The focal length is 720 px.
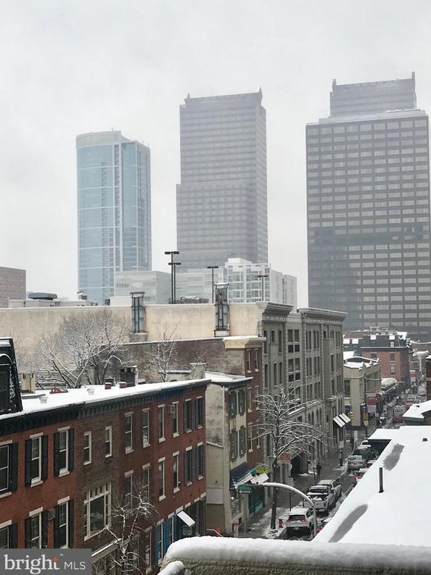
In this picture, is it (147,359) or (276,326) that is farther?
(276,326)

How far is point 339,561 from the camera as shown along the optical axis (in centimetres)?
683

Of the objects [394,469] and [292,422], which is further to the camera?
[292,422]

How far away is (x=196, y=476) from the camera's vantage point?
48.2 metres

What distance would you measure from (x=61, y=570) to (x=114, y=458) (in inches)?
464

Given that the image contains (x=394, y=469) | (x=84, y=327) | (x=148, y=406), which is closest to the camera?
(x=394, y=469)

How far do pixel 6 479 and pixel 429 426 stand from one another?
1390 inches

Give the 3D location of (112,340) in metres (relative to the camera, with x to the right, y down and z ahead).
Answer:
(-10.43, 5.36, 73.24)

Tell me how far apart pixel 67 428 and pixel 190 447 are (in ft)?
53.6

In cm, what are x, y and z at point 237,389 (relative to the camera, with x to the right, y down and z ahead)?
(183, 833, 5893)

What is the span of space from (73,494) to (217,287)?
150 ft

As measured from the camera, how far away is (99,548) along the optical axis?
3386 cm

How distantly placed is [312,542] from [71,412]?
2666 centimetres

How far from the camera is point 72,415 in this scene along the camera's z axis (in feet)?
108

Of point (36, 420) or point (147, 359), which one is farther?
point (147, 359)

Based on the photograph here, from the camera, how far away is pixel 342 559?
682cm

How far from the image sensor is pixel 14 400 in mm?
29354

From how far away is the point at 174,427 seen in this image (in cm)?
4493

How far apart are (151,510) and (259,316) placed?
3565 centimetres

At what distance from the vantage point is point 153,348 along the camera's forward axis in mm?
63088

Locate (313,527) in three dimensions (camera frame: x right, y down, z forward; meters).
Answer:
(6.54, 16.11, 48.42)

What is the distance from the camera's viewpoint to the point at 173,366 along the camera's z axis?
6393 cm

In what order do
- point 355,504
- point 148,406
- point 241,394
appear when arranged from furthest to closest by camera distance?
point 241,394 → point 148,406 → point 355,504
